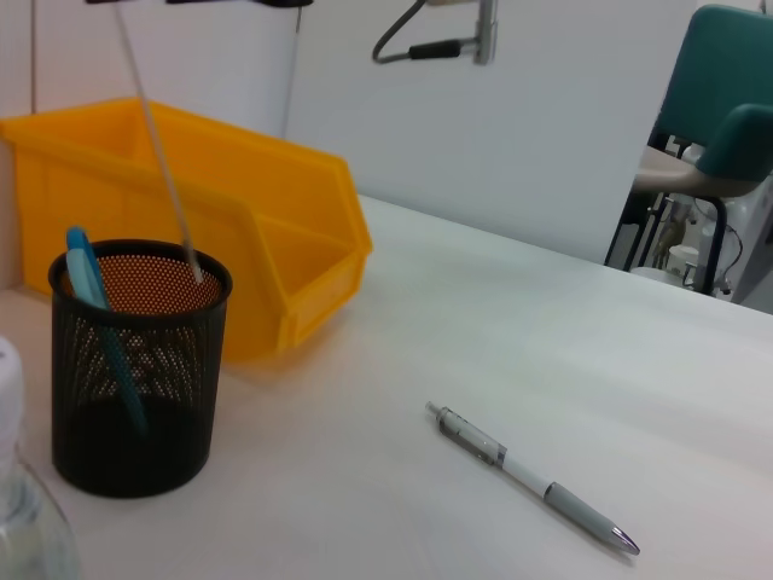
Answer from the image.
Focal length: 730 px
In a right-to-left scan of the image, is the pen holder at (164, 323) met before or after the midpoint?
After

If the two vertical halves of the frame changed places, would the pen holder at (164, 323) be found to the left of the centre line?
No

